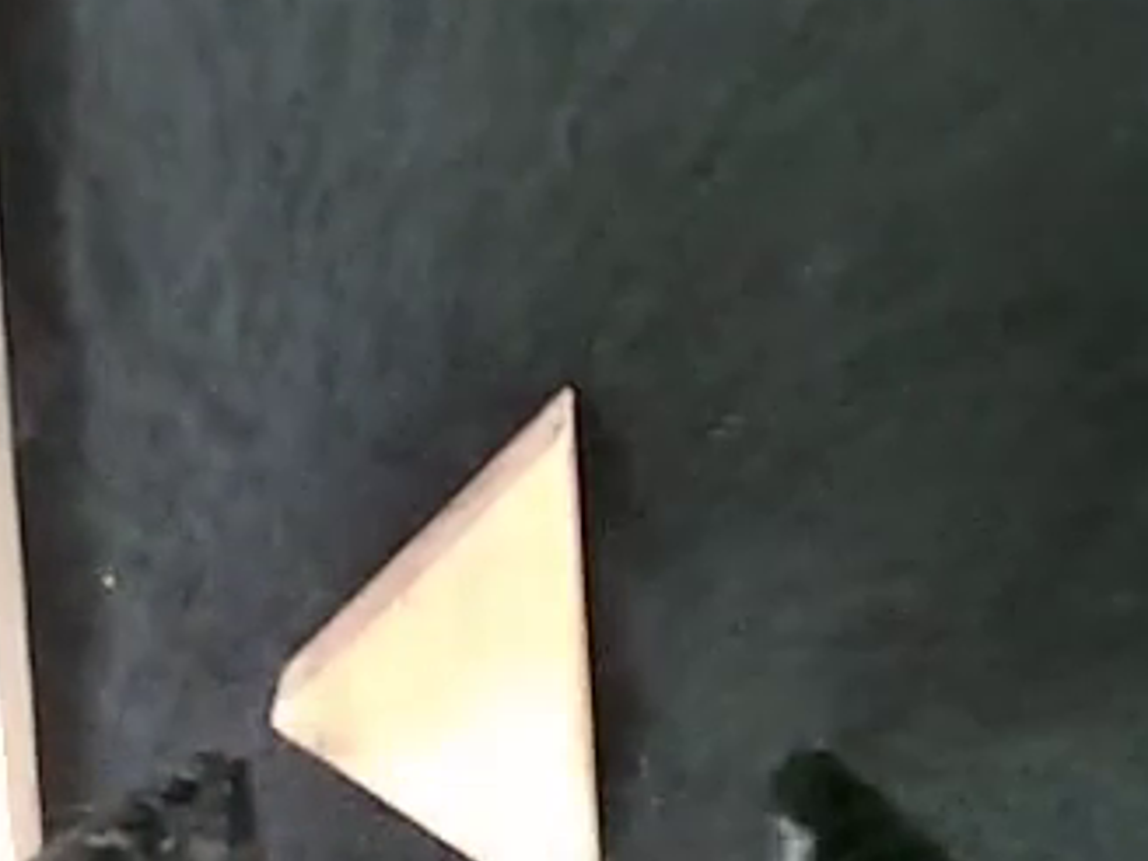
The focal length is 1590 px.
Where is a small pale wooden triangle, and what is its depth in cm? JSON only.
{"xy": [474, 680], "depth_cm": 12.4}
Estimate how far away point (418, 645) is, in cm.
12.2
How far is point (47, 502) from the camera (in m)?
0.13
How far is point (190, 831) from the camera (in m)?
0.12
